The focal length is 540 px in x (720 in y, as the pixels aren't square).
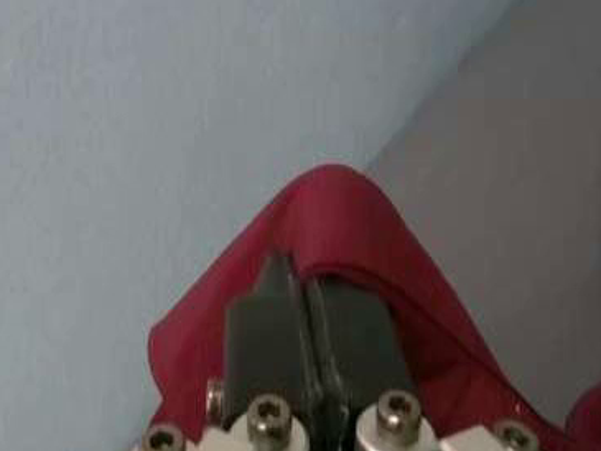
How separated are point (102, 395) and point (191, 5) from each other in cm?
26.8

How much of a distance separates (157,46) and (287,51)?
12.2 cm

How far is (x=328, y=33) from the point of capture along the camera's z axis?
517 millimetres

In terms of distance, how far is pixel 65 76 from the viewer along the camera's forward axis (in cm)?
40.6

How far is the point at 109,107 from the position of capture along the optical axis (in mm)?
427

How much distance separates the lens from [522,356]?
0.339 meters

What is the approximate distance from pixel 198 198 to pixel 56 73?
0.464 ft

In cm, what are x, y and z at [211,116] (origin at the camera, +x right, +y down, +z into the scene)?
(-8.0, -7.2, 47.3)

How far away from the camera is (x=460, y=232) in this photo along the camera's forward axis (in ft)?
1.426

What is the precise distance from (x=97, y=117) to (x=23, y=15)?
7.6 cm

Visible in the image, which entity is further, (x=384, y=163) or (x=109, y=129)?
(x=384, y=163)

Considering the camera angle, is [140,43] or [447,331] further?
[140,43]

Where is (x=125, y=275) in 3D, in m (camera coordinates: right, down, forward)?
(-0.154, 0.033, 0.455)

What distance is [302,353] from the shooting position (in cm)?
10.3

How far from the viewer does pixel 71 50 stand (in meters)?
0.407

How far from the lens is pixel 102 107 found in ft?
1.392

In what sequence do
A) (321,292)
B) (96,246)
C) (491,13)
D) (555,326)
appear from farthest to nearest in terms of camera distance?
(491,13), (96,246), (555,326), (321,292)

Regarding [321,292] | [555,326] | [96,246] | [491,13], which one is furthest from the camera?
[491,13]

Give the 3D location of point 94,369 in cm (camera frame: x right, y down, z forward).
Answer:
(-18.4, 9.6, 45.3)

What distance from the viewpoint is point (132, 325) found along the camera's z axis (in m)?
0.465

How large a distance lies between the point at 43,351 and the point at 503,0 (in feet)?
1.768

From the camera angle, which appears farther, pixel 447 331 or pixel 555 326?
pixel 555 326

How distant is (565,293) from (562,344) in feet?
0.104
